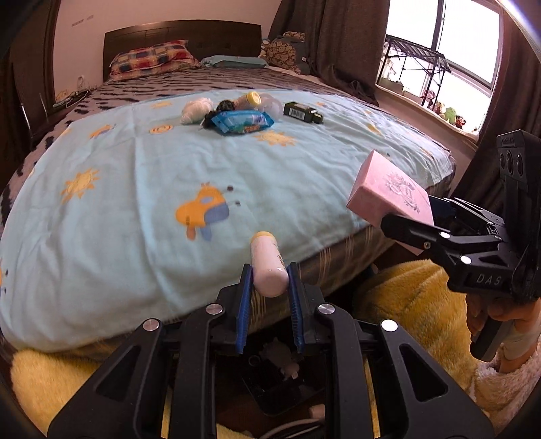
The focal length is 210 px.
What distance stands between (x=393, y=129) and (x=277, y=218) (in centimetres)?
56.0

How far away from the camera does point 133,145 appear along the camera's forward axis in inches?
9.42

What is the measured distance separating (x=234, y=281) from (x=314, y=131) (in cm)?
29.6

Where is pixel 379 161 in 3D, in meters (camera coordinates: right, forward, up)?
(0.097, 0.164, 0.051)

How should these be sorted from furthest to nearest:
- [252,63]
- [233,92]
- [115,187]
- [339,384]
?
[252,63] → [233,92] → [115,187] → [339,384]

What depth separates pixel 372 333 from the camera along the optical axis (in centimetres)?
6.6

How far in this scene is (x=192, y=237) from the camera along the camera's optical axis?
15.3 cm

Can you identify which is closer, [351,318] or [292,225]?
[351,318]

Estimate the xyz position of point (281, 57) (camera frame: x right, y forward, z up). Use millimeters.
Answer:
(90, 1472, 1444)

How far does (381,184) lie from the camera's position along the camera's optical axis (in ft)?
0.456

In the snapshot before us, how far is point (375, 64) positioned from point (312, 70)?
60.4 centimetres

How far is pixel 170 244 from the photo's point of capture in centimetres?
14.4

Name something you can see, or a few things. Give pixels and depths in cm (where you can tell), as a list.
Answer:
- blue wipes pack (241, 121): 28.8 cm
- dark green bottle (302, 112): 37.4 cm
- yellow fluffy rug (405, 304): 33.4 cm
- white wad (196, 109): 30.1 cm
- window (456, 50)
- light blue sheet (135, 189): 17.5 cm

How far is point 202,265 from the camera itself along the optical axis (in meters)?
0.146

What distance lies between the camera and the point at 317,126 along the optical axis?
368 millimetres

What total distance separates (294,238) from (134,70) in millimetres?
1571

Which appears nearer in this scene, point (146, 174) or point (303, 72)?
point (146, 174)

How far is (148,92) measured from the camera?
0.592 m
